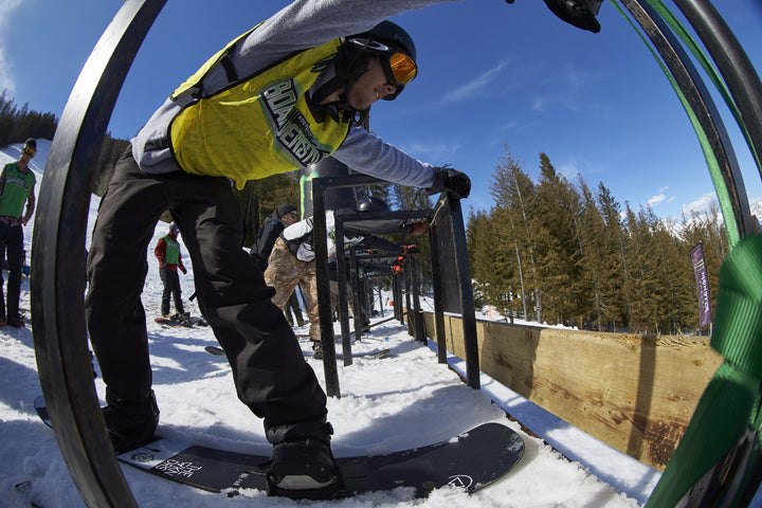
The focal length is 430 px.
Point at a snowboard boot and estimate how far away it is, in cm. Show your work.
Pixel: (303, 461)
Edges: (295, 424), (310, 499)
Apparent size = sqrt((310 - 295)**2 + (499 - 424)**2) = 76 px
Actual size ~ 20.5 cm
Depth = focal length * actual size / apparent size = 430 * 20.5 / 76 = 116.0 cm
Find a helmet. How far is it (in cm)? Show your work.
Pixel: (391, 53)
Edges: (374, 26), (410, 80)
Apparent size = sqrt((410 - 374)**2 + (80 - 26)**2) = 65 px
Actual size ~ 24.3 cm
Depth = focal length * actual size / apparent size = 430 * 24.3 / 65 = 160.8 cm
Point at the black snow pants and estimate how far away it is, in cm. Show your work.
Pixel: (215, 292)
Edges: (107, 191), (308, 423)
Apparent size = sqrt((308 - 107)**2 + (423 - 191)**2) = 307 px
Actual size ~ 98.4 cm
Depth = focal length * actual size / apparent size = 430 * 98.4 / 307 = 137.8 cm
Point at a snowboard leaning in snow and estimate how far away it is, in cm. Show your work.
Pixel: (357, 472)
Edges: (48, 421), (522, 455)
Apparent size = sqrt((522 - 48)**2 + (455 - 421)**2) = 475 px
Actual size ~ 144.1 cm
Depth = focal length * actual size / apparent size = 430 * 144.1 / 475 = 130.4 cm
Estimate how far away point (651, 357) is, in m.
1.186
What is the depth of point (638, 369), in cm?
122.8
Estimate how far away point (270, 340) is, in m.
1.246
